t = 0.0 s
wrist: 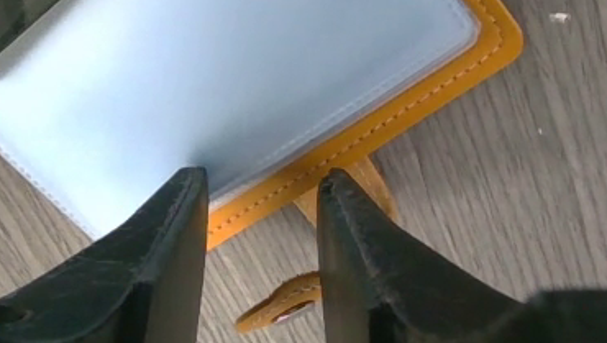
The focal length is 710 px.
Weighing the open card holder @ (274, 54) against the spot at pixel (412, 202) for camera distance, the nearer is the open card holder @ (274, 54).
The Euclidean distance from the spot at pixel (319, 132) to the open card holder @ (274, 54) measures 1.8 cm.
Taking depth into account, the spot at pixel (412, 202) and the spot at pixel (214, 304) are 5.9 cm apart.
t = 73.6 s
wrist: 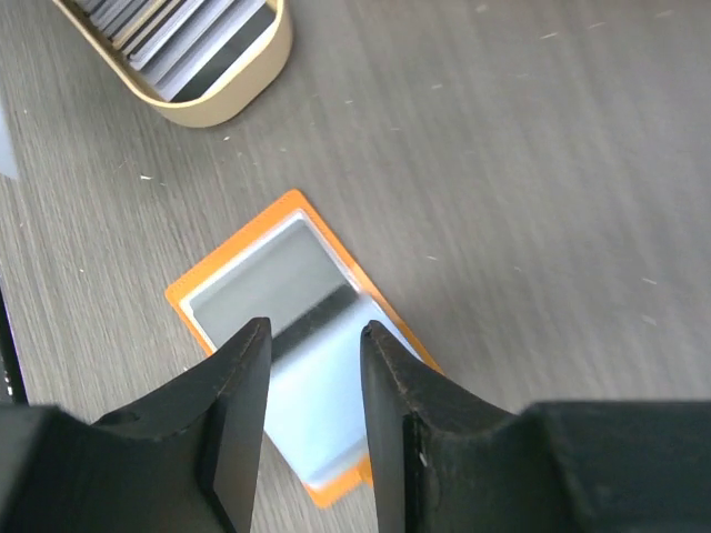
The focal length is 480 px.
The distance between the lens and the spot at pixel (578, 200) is 28.3 cm.
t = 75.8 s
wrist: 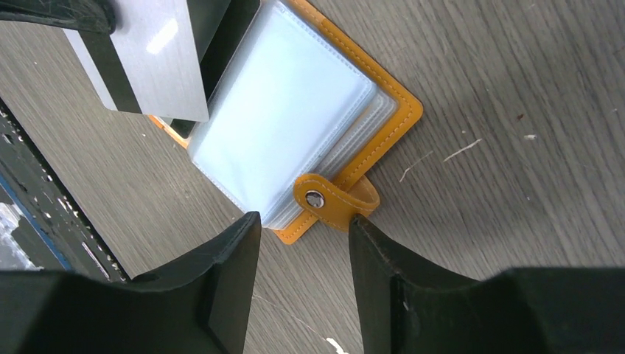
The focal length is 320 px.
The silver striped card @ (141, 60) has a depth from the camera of 13.5 cm.
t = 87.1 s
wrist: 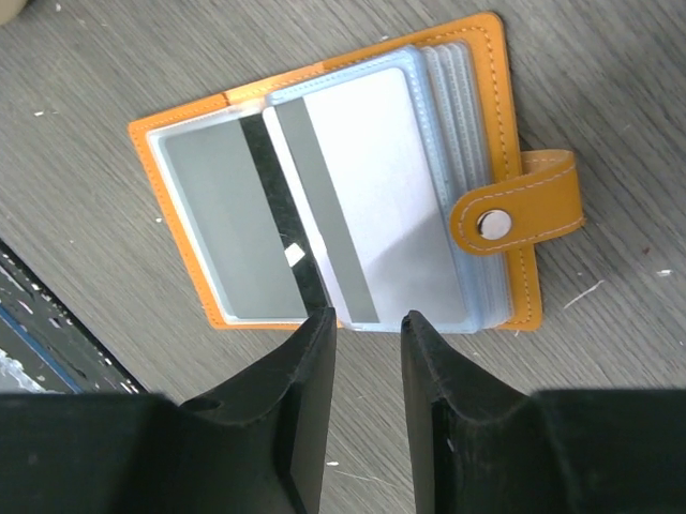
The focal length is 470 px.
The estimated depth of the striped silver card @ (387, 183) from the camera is 14.8 cm.
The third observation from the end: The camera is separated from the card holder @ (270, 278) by 28.0 cm.
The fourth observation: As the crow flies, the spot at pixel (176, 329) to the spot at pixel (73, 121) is 11.6 cm.
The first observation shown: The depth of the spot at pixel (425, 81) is 14.3 cm.
